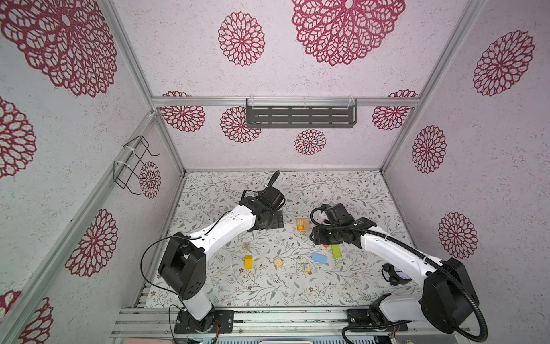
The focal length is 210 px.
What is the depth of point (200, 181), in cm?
118.9
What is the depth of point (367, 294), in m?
0.82
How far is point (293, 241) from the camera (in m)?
0.96
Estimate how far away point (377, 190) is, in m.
1.15
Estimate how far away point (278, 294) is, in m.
0.82
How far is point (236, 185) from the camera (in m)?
1.18
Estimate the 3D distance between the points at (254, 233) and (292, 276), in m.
0.26
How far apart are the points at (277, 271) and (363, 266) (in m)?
0.36
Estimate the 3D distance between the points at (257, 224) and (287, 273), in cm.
35.6
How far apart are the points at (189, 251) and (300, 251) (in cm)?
54.6
